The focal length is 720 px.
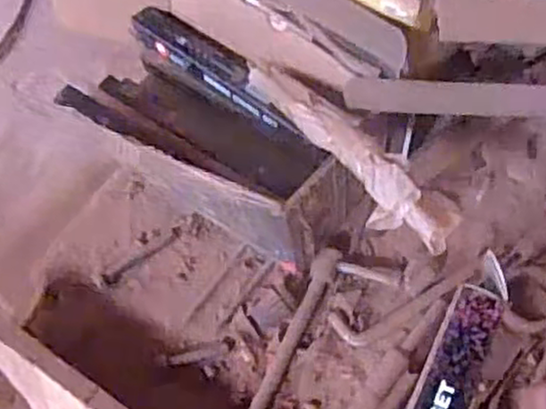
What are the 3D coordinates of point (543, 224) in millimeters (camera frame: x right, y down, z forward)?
(234, 18, 597)

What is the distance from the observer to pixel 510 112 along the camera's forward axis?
0.634 m

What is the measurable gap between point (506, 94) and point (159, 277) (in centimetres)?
34.7

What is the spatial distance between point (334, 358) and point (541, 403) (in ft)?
0.877

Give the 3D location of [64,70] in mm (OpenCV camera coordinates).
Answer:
(-431, -276, 1593)

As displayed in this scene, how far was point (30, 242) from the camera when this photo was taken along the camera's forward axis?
5.024 feet

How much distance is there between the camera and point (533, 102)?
24.74 inches

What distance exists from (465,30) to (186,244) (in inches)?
12.22

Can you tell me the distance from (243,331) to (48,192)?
1079 mm

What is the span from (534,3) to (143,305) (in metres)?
0.422

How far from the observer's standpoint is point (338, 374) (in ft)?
1.825

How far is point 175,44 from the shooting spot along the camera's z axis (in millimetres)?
669

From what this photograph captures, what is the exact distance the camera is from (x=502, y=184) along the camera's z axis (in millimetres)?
620

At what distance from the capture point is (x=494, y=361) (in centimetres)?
55.5

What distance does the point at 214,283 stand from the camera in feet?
2.003

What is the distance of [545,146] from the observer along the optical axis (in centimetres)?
61.9

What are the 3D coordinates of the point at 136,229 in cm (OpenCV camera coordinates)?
(-11.7, 2.4, 64.1)
